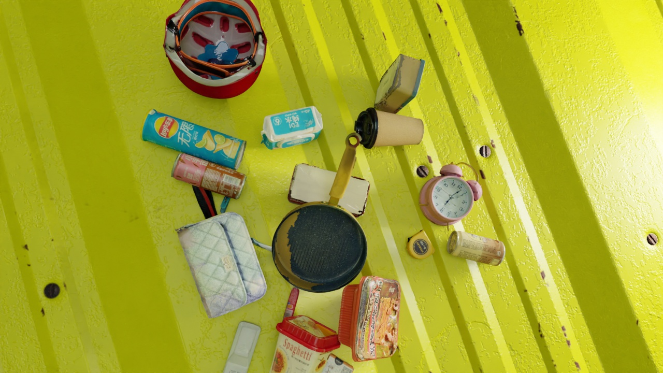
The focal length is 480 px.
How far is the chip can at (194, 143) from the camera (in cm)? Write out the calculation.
Edges: (143, 123), (243, 156)
Physical size parallel to the image plane ~ 22.4 cm
Size in the image = sqrt((243 - 143)**2 + (156 - 123)**2) = 105 px
Depth = focal length * physical size / size in the image = 480 * 22.4 / 105 = 102.4 cm
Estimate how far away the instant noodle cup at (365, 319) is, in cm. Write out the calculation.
Edges: (368, 276), (368, 360)
Physical size parallel to the image plane ~ 17.5 cm
Size in the image = 360 - 276 = 84 px
Depth = focal length * physical size / size in the image = 480 * 17.5 / 84 = 100.0 cm
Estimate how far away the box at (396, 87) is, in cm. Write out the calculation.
Edges: (406, 55), (390, 113)
Physical size parallel to the image plane ~ 13.1 cm
Size in the image = sqrt((406 - 390)**2 + (113 - 55)**2) = 60 px
Depth = focal length * physical size / size in the image = 480 * 13.1 / 60 = 104.8 cm
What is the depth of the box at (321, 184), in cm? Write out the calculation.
Edges: (290, 181), (367, 198)
Physical size parallel to the image plane ~ 16.9 cm
Size in the image = sqrt((367 - 290)**2 + (198 - 181)**2) = 79 px
Depth = focal length * physical size / size in the image = 480 * 16.9 / 79 = 102.7 cm
